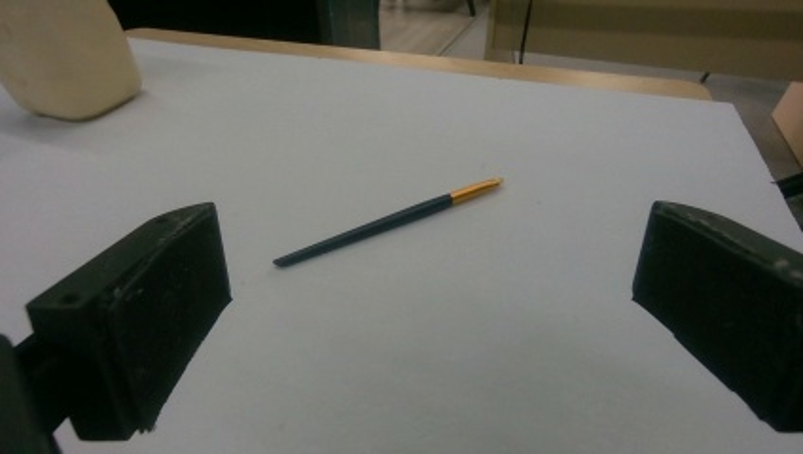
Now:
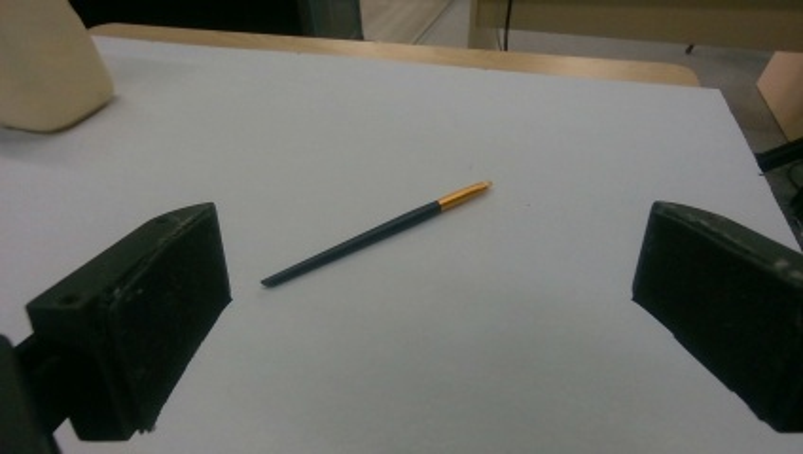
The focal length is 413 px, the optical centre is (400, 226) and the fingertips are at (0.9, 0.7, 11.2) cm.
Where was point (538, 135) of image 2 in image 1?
[550, 138]
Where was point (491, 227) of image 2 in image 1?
[501, 221]
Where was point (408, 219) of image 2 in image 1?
[420, 210]
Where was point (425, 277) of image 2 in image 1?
[433, 264]
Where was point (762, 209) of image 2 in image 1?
[773, 215]
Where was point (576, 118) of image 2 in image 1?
[589, 124]
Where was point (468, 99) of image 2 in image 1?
[483, 103]
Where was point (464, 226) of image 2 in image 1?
[474, 219]
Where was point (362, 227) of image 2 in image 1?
[374, 216]
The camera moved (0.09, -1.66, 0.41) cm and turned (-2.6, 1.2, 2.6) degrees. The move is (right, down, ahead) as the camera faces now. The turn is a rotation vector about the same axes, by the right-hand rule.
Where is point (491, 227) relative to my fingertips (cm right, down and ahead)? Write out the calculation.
In image 1: (501, 221)
Lens distortion: small
Corrected for the turn = (501, 221) rotated by (2.6, -1.2, -2.6) degrees = (491, 198)
Shift in y = 198 - 227 = -29 px
Pixels from centre = 198 - 226 = -28 px
Depth = (focal length * move down - pixels from centre * move ahead) / shift = (413 * (-1.66) - (-28) * 0.41) / (-29) = (-685.58 - (-11.48)) / (-29) = -674.1 / (-29) = 23.2 cm
Right of the camera = (x - centre x) * depth / focal length = (491 - 400) * 23.2 / 413 = 5.1 cm
Down from the camera = (y - centre y) * depth / focal length = (227 - 226) * 23.2 / 413 = 0.1 cm
Offset = (right, down, depth) - fingertips = (5.1, 0.1, 23.2) - (0.9, 0.7, 11.2) = (4.2, -0.6, 12.0) cm
Between the fingers? no
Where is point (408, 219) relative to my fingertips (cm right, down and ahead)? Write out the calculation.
In image 1: (420, 210)
Lens distortion: small
Corrected for the turn = (420, 210) rotated by (2.6, -1.2, -2.6) degrees = (410, 191)
Shift in y = 191 - 219 = -28 px
Pixels from centre = 191 - 226 = -35 px
Depth = (focal length * move down - pixels from centre * move ahead) / shift = (413 * (-1.66) - (-35) * 0.41) / (-28) = (-685.58 - (-14.35)) / (-28) = -671.23 / (-28) = 24.0 cm
Right of the camera = (x - centre x) * depth / focal length = (408 - 400) * 24.0 / 413 = 0.5 cm
Down from the camera = (y - centre y) * depth / focal length = (219 - 226) * 24.0 / 413 = -0.4 cm
Offset = (right, down, depth) - fingertips = (0.5, -0.4, 24.0) - (0.9, 0.7, 11.2) = (-0.4, -1.1, 12.8) cm
Between the fingers? no
